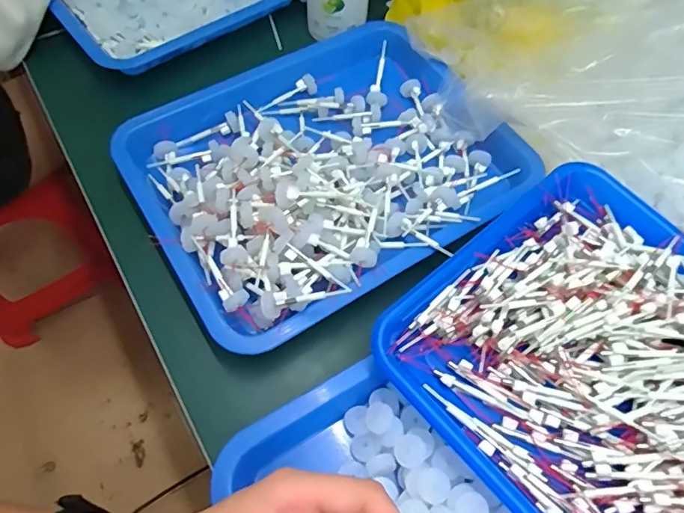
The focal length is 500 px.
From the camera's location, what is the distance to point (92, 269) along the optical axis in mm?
1107

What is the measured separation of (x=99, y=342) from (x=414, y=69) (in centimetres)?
100.6

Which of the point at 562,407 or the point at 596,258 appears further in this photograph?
the point at 596,258

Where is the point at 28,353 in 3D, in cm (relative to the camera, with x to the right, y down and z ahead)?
(-74.6, 23.0, 118.1)

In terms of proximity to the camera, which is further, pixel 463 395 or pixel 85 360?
pixel 85 360

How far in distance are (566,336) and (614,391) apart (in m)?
0.047

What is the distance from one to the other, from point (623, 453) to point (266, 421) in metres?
0.233

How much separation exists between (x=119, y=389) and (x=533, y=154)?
1.035 metres

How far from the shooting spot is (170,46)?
0.519 metres

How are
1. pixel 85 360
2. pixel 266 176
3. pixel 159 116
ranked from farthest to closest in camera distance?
1. pixel 85 360
2. pixel 159 116
3. pixel 266 176

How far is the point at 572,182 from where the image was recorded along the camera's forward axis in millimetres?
400

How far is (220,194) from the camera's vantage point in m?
0.417

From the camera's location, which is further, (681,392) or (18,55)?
(18,55)

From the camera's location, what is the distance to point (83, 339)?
1182mm

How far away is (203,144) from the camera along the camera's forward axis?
48.8cm

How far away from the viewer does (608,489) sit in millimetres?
307

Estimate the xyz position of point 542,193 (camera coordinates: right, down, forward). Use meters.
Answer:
(0.157, -0.050, 0.391)

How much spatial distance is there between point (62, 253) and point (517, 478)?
1.365 meters

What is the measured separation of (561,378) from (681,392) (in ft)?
0.238

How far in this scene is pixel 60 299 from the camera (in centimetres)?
114.6

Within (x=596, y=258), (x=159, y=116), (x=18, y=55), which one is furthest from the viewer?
(x=18, y=55)

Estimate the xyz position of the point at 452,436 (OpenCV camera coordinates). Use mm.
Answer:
(73, 120, 330)

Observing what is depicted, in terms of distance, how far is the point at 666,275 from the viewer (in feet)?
1.182
